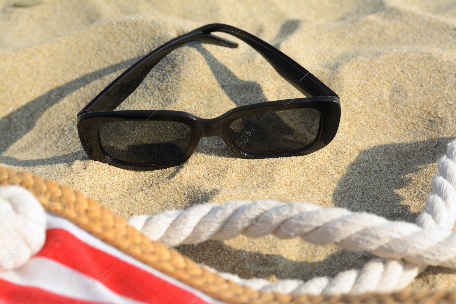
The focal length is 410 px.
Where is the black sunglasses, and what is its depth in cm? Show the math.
Location: (189, 129)
Edge pixels: (77, 126), (338, 104)
Apparent size = √((338 - 77)² + (126 - 104)²) = 262 px
Real size ≈ 14.0 cm
Distance = focal length · real size / apparent size = 410 · 14.0 / 262 = 21.9 cm
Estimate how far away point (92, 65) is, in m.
0.300
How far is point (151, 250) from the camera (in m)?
0.155
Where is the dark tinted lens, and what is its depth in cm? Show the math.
Location: (145, 140)
Edge pixels: (100, 139), (191, 140)
Apparent size = √((191 - 100)² + (140 - 139)²) = 91 px
Real size ≈ 4.8 cm
Distance = focal length · real size / apparent size = 410 · 4.8 / 91 = 21.6 cm
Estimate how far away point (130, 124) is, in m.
0.213
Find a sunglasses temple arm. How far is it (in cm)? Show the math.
Location: (143, 70)
Edge pixels: (77, 114), (210, 34)
Apparent size = √((210 - 77)² + (114 - 34)²) = 155 px
Real size ≈ 9.6 cm
Distance = focal length · real size / apparent size = 410 · 9.6 / 155 = 25.4 cm
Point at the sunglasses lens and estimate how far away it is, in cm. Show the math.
Location: (276, 131)
Edge pixels: (231, 138), (319, 125)
Apparent size = √((319 - 231)² + (138 - 125)²) = 89 px
Real size ≈ 4.7 cm
Distance = focal length · real size / apparent size = 410 · 4.7 / 89 = 21.7 cm
